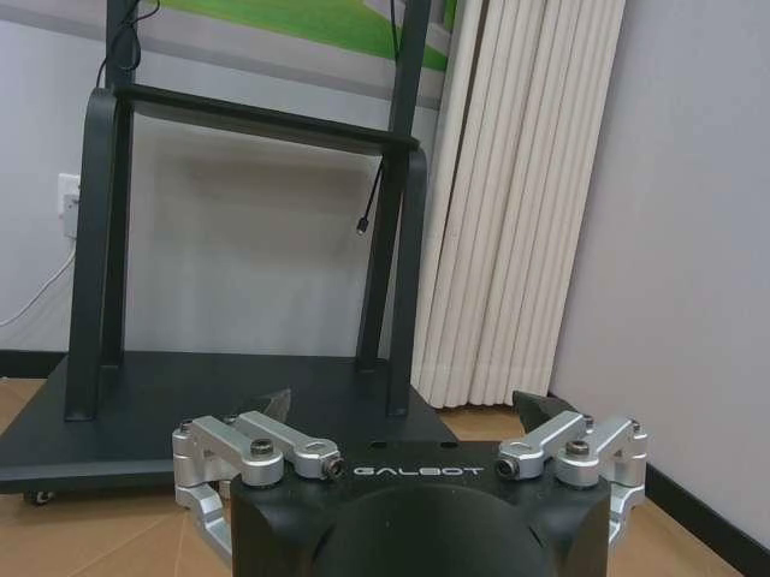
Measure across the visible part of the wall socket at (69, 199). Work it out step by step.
True size ≈ 12.4 cm
Opposite edges: (69, 174), (69, 237)
Apparent size = 237 − 174 = 63 px
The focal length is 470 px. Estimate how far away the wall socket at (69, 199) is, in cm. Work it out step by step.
Distance from the camera = focal length × true size ÷ apparent size = 470 × 12.4 ÷ 63 = 92.5 cm
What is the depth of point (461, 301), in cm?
104.5
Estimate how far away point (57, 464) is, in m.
0.608
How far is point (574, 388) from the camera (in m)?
1.124
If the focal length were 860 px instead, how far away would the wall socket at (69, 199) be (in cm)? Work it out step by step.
Distance from the camera = focal length × true size ÷ apparent size = 860 × 12.4 ÷ 63 = 169.3 cm
